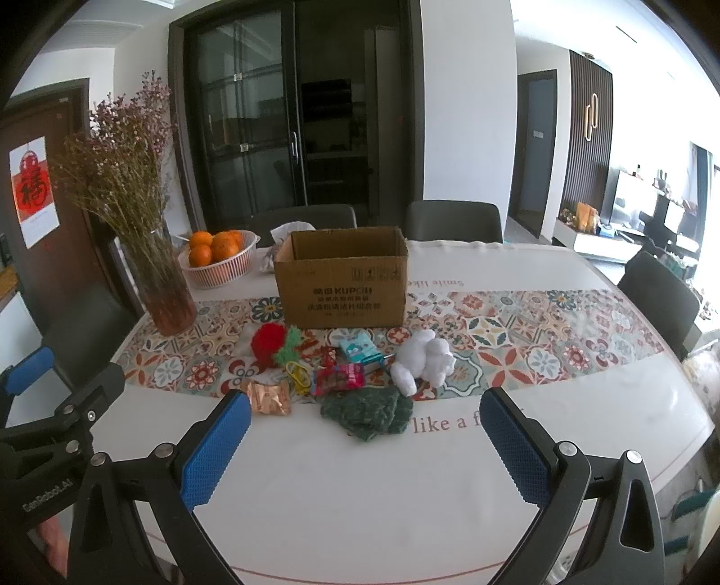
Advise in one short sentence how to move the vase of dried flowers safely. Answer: Grip the vase firmly low on its body and keep it upright, moving slowly so the dry stems don't snag or break.
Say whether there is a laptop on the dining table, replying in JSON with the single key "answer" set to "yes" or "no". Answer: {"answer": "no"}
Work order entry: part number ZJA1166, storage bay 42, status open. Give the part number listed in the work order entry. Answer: ZJA1166
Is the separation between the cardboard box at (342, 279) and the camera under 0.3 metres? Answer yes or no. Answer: No
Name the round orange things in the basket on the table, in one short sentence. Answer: They look like oranges or similar citrus fruit.
